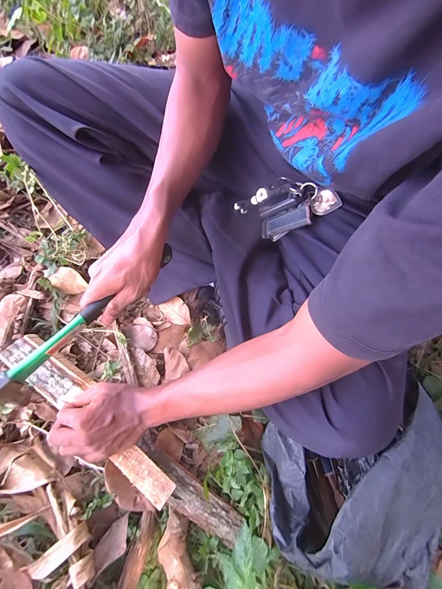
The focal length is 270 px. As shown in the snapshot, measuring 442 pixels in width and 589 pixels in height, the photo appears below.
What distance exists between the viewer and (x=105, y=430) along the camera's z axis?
1.167 feet

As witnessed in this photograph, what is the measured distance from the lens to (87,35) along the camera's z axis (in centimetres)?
58.7

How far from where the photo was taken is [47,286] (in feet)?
1.632

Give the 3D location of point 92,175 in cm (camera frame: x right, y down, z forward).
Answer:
(-18.3, -16.9, 38.8)

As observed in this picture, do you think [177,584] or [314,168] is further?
[177,584]

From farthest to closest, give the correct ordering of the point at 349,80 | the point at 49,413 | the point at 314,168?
the point at 49,413, the point at 314,168, the point at 349,80

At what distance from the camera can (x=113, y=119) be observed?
0.386 meters

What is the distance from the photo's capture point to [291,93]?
0.896 feet

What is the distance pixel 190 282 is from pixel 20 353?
1.001ft

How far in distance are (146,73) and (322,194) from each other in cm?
31.5

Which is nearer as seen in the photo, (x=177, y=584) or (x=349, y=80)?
(x=349, y=80)

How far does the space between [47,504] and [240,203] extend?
1.764 feet

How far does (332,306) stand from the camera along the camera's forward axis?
0.206 metres

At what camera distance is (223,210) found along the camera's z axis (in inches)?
18.16

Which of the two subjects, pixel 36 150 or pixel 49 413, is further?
pixel 49 413

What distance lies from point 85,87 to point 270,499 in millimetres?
615

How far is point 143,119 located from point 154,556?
0.637 meters

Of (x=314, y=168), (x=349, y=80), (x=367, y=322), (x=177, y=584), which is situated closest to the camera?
(x=367, y=322)

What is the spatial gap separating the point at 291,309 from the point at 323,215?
156 mm

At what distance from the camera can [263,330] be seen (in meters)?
0.338

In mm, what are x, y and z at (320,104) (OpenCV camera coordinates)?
(90, -173, 247)

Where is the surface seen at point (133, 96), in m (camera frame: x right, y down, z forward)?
(-0.127, -0.287, 0.395)

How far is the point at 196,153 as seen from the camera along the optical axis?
1.145 feet
